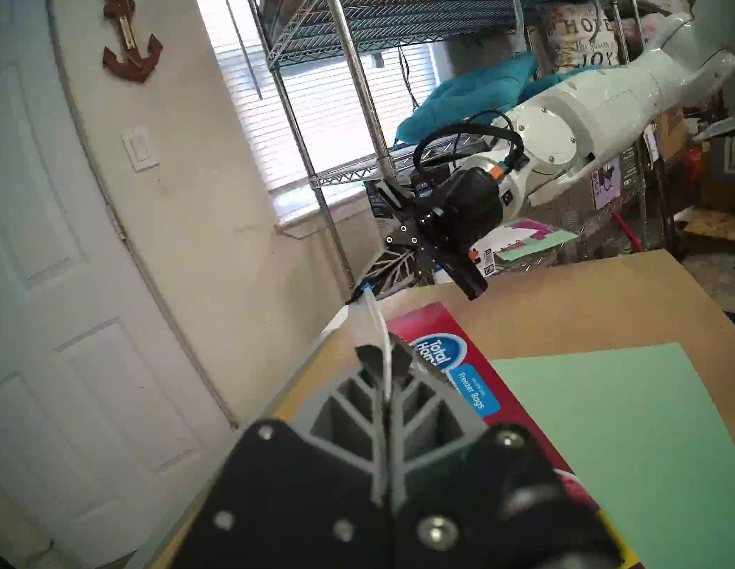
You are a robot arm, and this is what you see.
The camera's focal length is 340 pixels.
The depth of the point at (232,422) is 44.7 inches.
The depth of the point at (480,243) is 34.7 inches.
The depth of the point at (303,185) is 45.1 inches.
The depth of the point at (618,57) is 40.8 inches.
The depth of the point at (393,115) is 50.1 inches.
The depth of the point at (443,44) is 49.3 inches.
